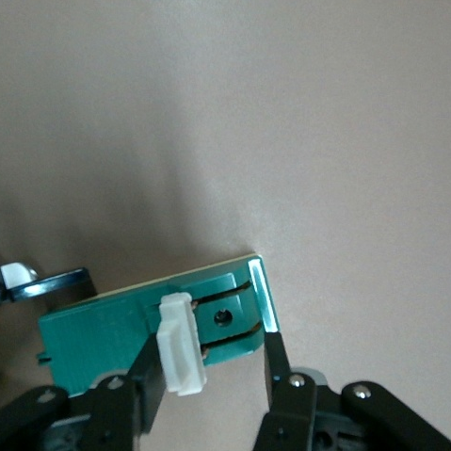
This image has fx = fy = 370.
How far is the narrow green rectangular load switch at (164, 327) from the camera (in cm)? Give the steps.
Real size ≈ 12.4 cm
Edges: (40, 360), (271, 299)
Apparent size = √((271 - 40)² + (360 - 299)²) = 239 px
Distance = focal length × real size / apparent size = 370 × 12.4 / 239 = 19.2 cm
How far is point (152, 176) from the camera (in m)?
0.216
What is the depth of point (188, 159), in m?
0.219
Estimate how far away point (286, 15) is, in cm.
22.6
